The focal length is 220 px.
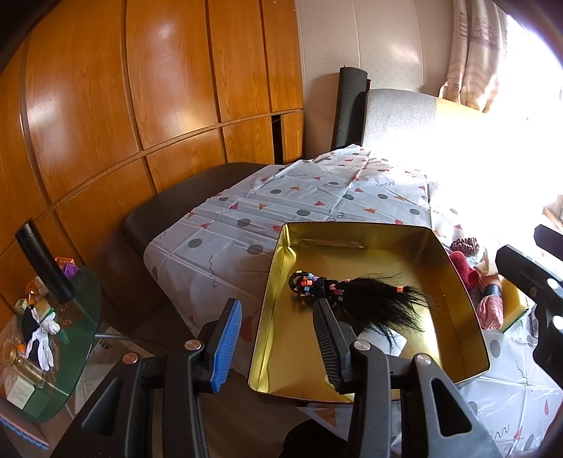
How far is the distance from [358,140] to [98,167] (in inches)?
48.50

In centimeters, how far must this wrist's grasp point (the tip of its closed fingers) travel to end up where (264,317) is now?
12.7

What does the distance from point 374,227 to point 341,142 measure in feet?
3.200

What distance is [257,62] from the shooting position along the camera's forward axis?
84.1 cm

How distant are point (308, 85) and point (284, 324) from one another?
1548 millimetres

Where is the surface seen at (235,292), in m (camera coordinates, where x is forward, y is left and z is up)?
(0.328, 0.065, -0.072)

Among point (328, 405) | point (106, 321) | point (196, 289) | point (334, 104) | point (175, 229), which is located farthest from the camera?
point (334, 104)

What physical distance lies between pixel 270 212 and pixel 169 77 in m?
0.686

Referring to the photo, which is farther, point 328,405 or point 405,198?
point 405,198

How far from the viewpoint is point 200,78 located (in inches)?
25.98

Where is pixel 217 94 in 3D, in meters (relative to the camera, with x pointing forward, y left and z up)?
(0.769, 0.262, 0.675)

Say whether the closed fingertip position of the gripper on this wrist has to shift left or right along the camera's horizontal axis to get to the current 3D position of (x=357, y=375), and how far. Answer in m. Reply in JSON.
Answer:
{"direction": "right", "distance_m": 0.029}

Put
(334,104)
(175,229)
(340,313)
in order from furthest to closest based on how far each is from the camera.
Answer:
1. (334,104)
2. (175,229)
3. (340,313)

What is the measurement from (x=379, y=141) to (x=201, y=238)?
994mm

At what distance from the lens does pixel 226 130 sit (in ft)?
2.937

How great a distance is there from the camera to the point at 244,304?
12.16 inches

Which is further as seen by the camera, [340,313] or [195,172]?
[195,172]

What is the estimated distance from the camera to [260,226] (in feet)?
1.523

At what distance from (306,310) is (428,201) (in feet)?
1.652

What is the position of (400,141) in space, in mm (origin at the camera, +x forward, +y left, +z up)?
(860, -619, 521)

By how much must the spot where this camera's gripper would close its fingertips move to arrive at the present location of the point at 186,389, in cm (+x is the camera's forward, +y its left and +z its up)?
(-7.8, 2.8, -1.0)

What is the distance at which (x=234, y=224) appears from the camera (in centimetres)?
48.1

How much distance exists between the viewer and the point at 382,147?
934 mm

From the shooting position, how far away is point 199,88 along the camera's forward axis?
2.245 feet

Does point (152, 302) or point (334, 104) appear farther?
point (334, 104)

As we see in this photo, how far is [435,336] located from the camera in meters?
0.224

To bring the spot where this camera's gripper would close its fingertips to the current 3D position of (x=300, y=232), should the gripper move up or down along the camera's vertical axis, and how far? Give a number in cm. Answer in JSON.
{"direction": "up", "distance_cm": 6.0}
